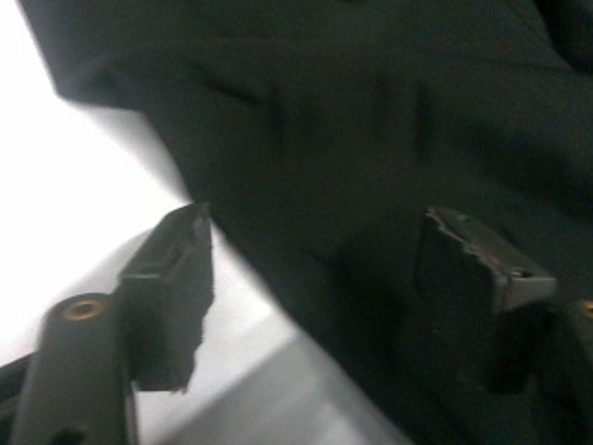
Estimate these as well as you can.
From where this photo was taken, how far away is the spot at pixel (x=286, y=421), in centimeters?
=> 14.1 centimeters.
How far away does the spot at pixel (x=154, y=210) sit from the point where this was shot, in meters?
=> 0.142 meters.
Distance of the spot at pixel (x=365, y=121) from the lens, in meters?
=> 0.182 meters.
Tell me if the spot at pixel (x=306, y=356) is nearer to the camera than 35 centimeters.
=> Yes.
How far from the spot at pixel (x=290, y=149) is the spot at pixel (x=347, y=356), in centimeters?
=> 8.5 centimeters.
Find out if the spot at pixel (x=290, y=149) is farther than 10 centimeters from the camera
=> Yes.
